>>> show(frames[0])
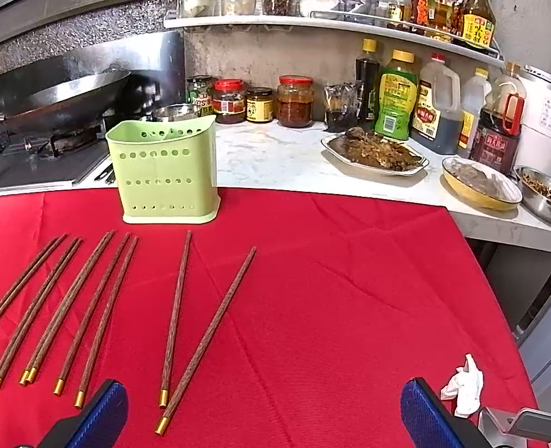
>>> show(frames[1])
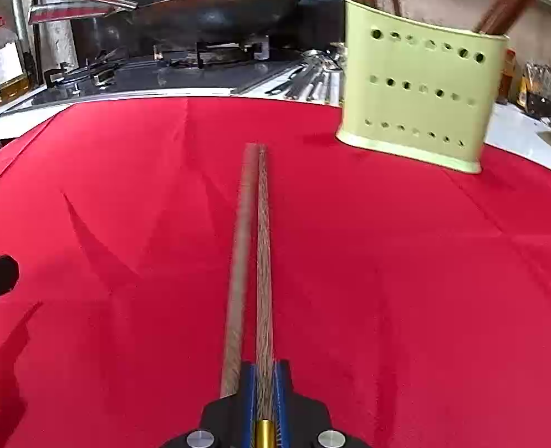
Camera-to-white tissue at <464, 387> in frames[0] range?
Approximately 0.243 meters
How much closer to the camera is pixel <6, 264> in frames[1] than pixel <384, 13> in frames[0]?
0.536 meters
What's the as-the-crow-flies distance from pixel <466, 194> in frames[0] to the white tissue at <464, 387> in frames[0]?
Approximately 0.432 meters
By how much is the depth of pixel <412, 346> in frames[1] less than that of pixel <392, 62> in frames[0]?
0.636 meters
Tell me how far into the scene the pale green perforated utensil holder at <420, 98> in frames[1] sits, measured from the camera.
Approximately 0.260 meters
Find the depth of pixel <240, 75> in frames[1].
Approximately 0.528 meters
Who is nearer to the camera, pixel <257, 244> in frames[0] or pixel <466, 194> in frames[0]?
Pixel <257, 244> in frames[0]
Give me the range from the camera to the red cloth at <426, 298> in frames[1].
Approximately 0.160 meters
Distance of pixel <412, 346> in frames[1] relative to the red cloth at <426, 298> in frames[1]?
Approximately 0.032 meters
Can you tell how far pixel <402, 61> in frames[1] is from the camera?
Approximately 0.246 meters
